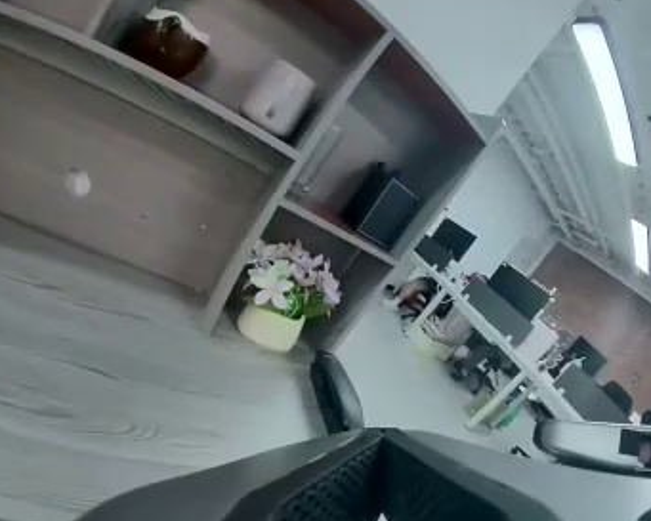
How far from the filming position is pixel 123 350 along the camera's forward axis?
37.3 centimetres

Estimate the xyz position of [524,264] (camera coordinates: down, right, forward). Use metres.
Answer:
(0.014, 3.483, 4.348)

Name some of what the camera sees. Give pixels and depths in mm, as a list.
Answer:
- handset (335,394): 467 mm

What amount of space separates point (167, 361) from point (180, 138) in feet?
1.161

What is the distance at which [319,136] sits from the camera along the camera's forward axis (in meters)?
0.384

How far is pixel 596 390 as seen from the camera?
135.3 centimetres

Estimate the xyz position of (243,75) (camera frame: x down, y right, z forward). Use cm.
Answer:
(-29.4, -13.8, 42.7)

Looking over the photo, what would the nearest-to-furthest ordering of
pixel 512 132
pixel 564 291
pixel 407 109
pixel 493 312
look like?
1. pixel 407 109
2. pixel 493 312
3. pixel 512 132
4. pixel 564 291

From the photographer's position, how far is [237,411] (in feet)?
1.295

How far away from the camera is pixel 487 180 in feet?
11.267

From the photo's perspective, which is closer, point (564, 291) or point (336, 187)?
point (336, 187)

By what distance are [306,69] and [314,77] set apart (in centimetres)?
1.8

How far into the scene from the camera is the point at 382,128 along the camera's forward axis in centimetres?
52.6

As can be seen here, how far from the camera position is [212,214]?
1.743 feet

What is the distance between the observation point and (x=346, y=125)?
50.9 cm

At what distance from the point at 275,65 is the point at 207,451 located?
1.677 feet

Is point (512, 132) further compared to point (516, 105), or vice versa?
point (512, 132)

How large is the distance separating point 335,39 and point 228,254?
43.3 centimetres
